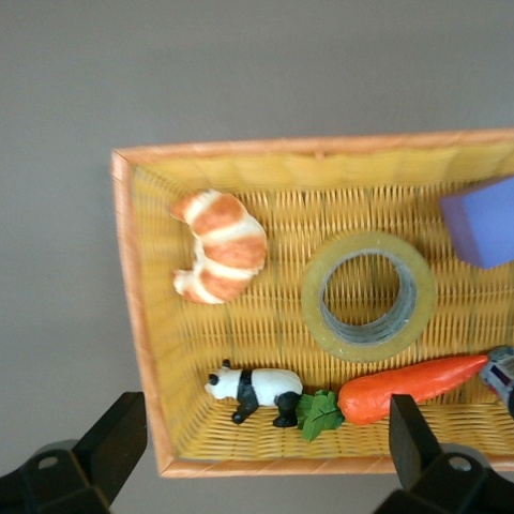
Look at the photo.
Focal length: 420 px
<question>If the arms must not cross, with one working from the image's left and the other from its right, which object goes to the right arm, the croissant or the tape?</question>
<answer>the tape</answer>
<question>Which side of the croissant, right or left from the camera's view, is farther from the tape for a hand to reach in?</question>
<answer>left</answer>
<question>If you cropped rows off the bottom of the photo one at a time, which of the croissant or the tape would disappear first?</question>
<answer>the tape</answer>
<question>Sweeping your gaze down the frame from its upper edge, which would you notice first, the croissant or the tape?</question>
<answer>the croissant</answer>
